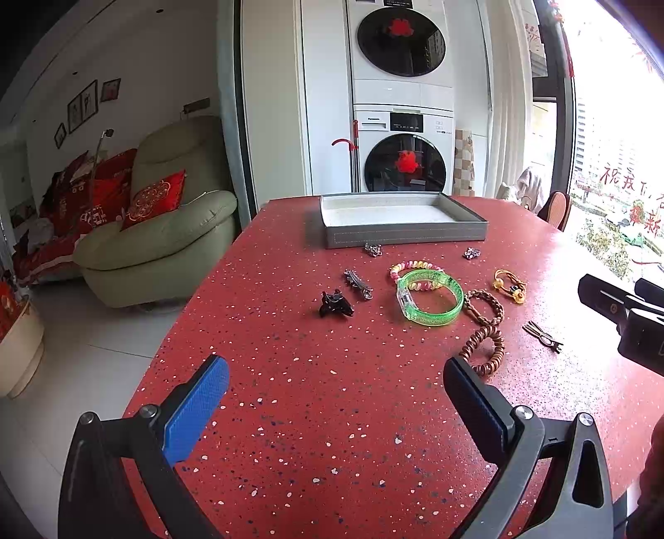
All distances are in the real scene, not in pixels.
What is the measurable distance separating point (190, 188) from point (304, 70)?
3.174 ft

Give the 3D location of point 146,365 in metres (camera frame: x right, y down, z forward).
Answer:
(-0.841, 0.364, 0.877)

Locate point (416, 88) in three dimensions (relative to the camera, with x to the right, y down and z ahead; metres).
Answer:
(0.454, -1.090, 1.075)

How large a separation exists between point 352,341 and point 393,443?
4.22 inches

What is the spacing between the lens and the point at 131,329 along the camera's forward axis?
105.5 centimetres

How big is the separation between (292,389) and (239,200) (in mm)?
1241

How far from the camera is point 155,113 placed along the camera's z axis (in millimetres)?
1473

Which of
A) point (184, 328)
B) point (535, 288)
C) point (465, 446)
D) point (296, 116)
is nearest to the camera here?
point (465, 446)

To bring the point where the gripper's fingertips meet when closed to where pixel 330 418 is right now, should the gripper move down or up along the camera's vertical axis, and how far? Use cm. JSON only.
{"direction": "down", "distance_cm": 6.5}

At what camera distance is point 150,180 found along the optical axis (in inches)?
49.94

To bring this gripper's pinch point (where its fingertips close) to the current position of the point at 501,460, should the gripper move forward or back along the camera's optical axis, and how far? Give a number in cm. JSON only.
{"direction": "back", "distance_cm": 7.8}

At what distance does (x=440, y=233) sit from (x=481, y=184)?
1.551m

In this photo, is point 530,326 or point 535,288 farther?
point 535,288

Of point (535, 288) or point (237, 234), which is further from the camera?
point (237, 234)

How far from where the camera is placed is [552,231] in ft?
1.494

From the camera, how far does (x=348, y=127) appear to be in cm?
126.8

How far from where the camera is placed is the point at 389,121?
1203 millimetres

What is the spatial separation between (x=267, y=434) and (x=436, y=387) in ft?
0.449

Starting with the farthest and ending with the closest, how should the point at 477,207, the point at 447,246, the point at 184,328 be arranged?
the point at 477,207, the point at 447,246, the point at 184,328

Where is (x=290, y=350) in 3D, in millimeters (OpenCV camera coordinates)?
(-42, 63, 232)

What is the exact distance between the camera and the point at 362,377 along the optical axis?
0.201 meters

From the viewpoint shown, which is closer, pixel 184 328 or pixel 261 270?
pixel 184 328

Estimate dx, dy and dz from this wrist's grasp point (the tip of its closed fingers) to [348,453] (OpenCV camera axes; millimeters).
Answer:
(9, 80, 16)

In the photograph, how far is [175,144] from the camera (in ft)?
4.161

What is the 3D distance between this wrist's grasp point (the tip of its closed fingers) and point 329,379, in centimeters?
8.4

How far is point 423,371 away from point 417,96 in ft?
4.903

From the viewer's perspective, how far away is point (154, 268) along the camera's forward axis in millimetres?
961
